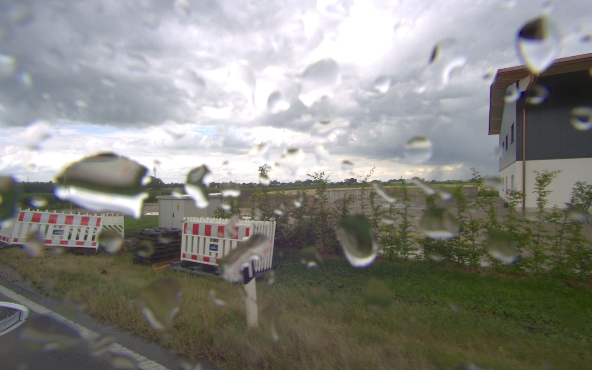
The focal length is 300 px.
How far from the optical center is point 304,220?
8.12 metres

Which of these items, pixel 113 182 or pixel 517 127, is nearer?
pixel 113 182

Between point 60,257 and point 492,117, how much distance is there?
131 ft

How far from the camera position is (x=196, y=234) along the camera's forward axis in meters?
7.06

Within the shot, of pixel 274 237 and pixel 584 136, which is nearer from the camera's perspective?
pixel 274 237

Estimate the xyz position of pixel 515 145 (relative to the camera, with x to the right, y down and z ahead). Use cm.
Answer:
(1440, -288, 1992)

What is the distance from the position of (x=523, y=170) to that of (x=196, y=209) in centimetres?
1909

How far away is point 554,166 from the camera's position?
17.7 m

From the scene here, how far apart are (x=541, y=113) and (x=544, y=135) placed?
4.03 ft

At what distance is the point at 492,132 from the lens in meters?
38.3

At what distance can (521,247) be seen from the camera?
18.4ft

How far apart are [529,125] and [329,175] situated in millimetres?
17491

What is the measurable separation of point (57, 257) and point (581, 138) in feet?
80.1

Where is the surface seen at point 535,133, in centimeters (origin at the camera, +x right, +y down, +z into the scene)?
(1433, -329, 1814)

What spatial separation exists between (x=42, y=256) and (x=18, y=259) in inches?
22.7

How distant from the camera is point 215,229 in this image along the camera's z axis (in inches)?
265

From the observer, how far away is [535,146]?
18178mm

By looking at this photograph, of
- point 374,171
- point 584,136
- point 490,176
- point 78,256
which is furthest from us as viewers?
point 584,136

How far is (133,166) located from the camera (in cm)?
1798

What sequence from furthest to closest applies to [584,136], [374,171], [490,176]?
1. [584,136]
2. [374,171]
3. [490,176]

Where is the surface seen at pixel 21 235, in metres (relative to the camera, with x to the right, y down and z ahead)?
(-9.24, 1.46, 10.16)

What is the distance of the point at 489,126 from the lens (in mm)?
36904

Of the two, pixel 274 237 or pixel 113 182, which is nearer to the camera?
pixel 274 237
